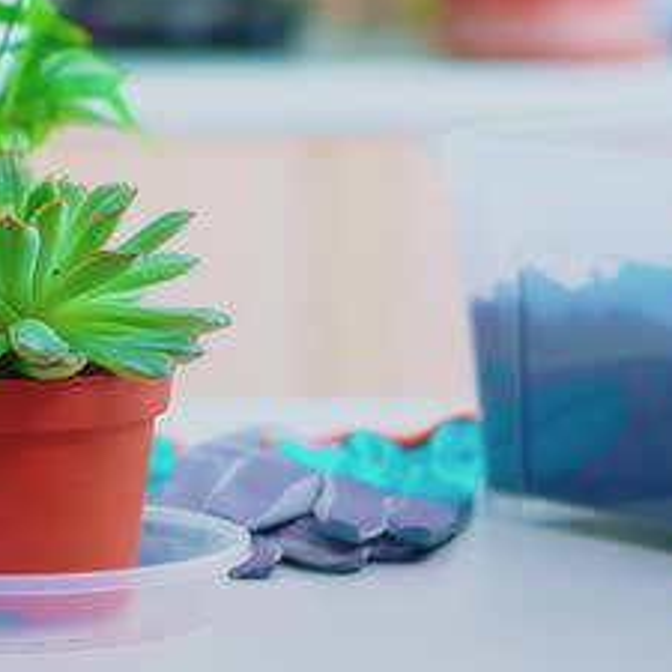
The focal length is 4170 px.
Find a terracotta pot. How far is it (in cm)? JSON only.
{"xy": [13, 473], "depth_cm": 125.2}
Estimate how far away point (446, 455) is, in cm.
151.2
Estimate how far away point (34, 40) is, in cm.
152.9
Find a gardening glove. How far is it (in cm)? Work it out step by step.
Pixel: (333, 494)
Opposite edges: (156, 497), (473, 488)
Apparent size = sqrt((473 - 156)^2 + (497 - 488)^2) = 317 px
Real size: about 10.8 cm
Depth = focal length * real size / apparent size = 4170 * 10.8 / 317 = 142.1 cm
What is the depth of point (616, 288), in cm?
143.1
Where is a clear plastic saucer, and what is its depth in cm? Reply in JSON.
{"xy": [7, 604], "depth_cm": 125.2}
